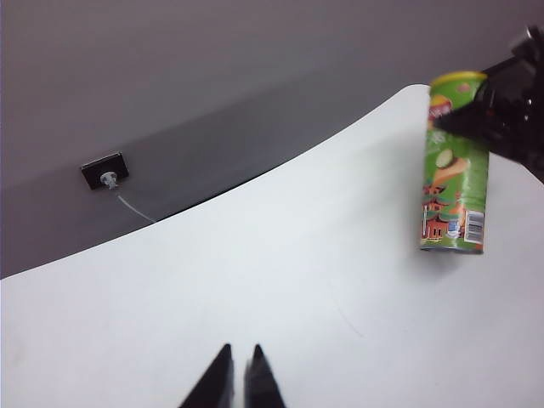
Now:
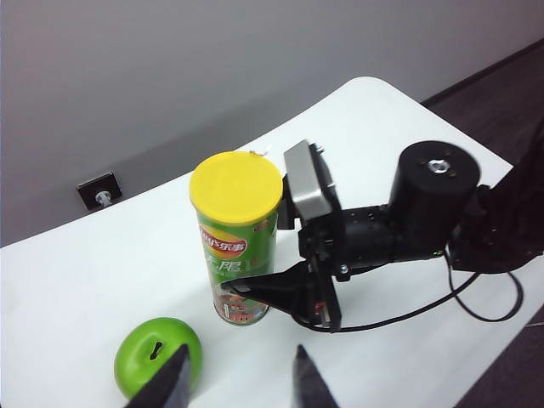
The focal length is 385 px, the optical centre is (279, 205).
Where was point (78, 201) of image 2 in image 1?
[82, 182]
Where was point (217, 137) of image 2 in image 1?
[236, 118]
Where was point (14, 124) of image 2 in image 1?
[13, 101]
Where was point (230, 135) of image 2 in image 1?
[250, 117]
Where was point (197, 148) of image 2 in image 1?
[214, 129]
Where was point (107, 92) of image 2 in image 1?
[122, 68]
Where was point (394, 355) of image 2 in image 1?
out of view
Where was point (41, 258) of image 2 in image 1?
[50, 296]
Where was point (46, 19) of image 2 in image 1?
out of view
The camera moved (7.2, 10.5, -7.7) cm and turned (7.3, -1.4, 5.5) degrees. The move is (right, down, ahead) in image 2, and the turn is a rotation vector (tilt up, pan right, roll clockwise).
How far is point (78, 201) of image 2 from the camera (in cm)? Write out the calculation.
Match in image 1: (82, 182)
Lens distortion: small
Corrected for the turn = (82, 182) rotated by (-7.3, 1.4, -5.5) degrees = (94, 249)
Parallax in y = 249 − 201 = 48 px
Pixels from centre = 249 − 205 = 44 px
Depth = (focal length × move down − pixels from centre × move ahead) / parallax = (385 × 10.5 − 44 × (-7.7)) / 48 = (4042.5 − (-338.8)) / 48 = 4381.3 / 48 = 91.3 cm
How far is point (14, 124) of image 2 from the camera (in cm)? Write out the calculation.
Match in image 1: (13, 101)
Lens distortion: small
Corrected for the turn = (13, 101) rotated by (-7.3, 1.4, -5.5) degrees = (26, 178)
Parallax in y = 178 − 124 = 54 px
Pixels from centre = 178 − 205 = -27 px
Depth = (focal length × move down − pixels from centre × move ahead) / parallax = (385 × 10.5 − (-27) × (-7.7)) / 54 = (4042.5 − 207.9) / 54 = 3834.6 / 54 = 71.0 cm
